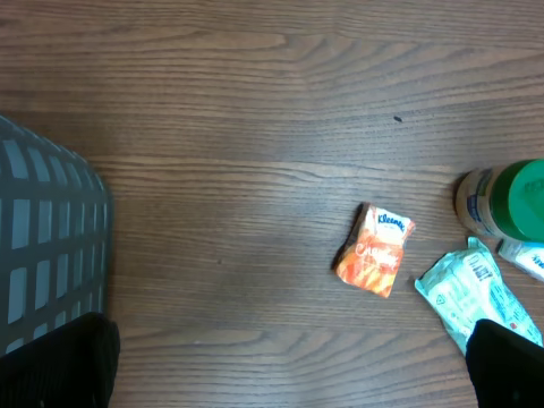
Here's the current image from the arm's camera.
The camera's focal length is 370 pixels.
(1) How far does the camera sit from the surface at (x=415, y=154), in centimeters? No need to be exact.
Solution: 35
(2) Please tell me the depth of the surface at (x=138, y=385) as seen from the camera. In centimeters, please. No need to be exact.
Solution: 36
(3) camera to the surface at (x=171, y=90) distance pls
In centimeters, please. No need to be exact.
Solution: 36
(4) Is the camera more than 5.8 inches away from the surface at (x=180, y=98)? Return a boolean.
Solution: true
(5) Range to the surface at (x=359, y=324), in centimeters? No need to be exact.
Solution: 35
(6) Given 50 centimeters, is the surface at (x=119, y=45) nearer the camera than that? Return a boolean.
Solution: true
